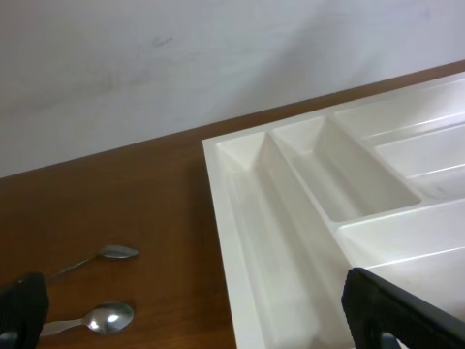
- Left/right offset of the spoon at pixel (109, 318) with respect to the end effector? (Unit: m)
= left: 0.079
- Is the white container at pixel (358, 184) within a radius of 0.2 m around the gripper fingertips? Write 1 for yes and 0 for no.
= 0
- The spoon at pixel (109, 318) relative to the end effector axis, up/down, as seen from the wrist camera? (Unit: m)
= down: 0.167
- How far does the TCP still need to travel forward to reach the level of the spoon at pixel (109, 318)? (Unit: m) Digits only.
= 0.125
